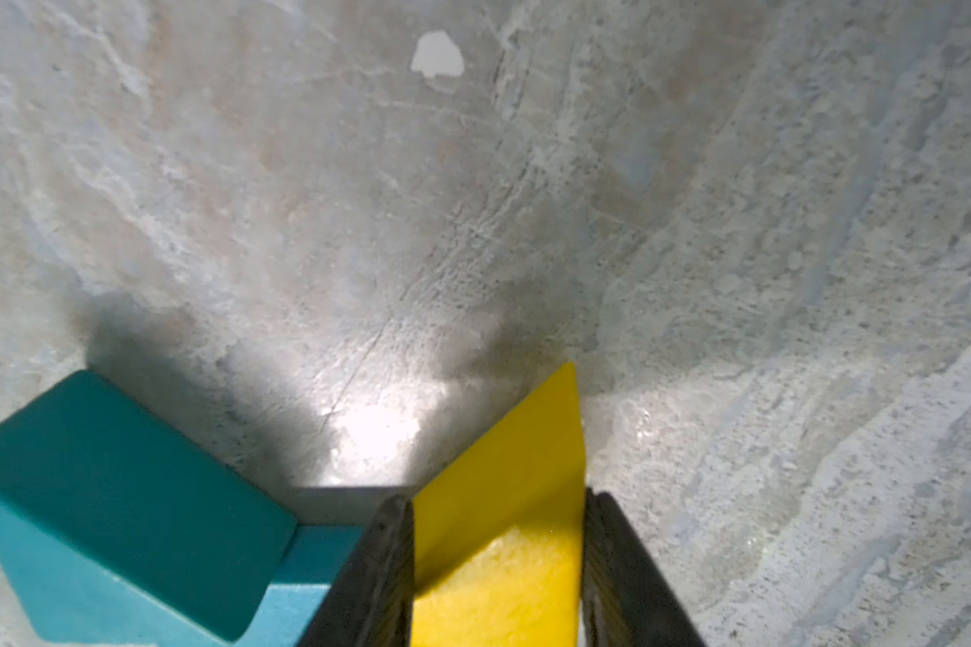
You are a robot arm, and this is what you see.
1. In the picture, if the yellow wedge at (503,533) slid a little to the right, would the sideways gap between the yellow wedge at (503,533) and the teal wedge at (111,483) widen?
Yes
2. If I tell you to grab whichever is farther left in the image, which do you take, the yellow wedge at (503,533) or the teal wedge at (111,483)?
The teal wedge
